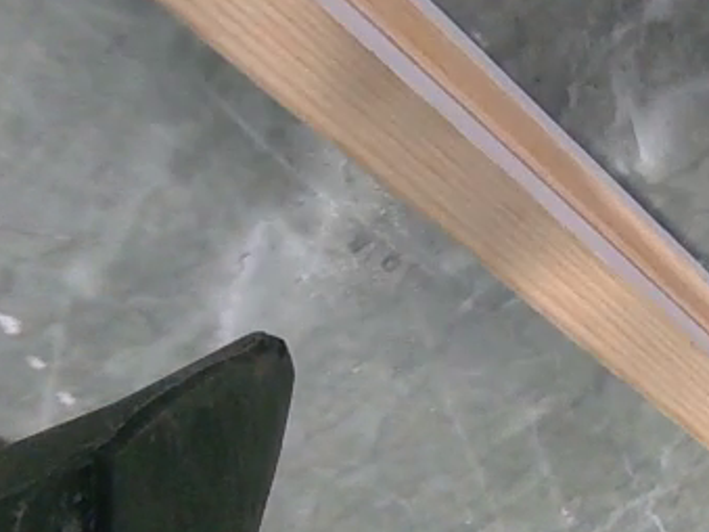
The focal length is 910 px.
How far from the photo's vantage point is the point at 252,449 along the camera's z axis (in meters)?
0.143

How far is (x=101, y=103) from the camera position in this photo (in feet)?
0.513

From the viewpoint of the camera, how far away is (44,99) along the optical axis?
157 mm

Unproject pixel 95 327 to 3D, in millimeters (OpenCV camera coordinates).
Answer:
(-47, 12, 186)

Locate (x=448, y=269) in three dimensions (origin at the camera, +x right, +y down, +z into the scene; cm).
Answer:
(1.8, 0.1, 17.0)

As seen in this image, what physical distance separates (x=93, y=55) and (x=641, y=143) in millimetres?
89

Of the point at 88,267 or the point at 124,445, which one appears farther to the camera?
the point at 88,267

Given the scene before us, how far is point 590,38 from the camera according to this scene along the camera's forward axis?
13.9cm

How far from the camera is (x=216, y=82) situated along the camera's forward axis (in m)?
0.152

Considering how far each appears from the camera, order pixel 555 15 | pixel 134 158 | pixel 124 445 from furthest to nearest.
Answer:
pixel 134 158
pixel 555 15
pixel 124 445

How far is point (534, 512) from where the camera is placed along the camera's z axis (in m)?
0.213

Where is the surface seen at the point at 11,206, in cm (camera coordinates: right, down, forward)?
(-5.7, -1.0, 17.0)

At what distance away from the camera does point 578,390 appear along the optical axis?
187 millimetres

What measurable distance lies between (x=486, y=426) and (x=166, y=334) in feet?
0.222

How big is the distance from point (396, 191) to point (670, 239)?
0.052 metres

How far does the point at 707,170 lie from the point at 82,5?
4.11 inches

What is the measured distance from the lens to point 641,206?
0.158 m

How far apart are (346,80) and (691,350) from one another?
0.285 ft

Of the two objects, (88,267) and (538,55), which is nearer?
(538,55)

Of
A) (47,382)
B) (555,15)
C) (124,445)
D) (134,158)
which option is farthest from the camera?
(47,382)

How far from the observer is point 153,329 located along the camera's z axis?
0.185 metres

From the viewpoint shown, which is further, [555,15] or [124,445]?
[555,15]

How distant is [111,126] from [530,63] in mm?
69
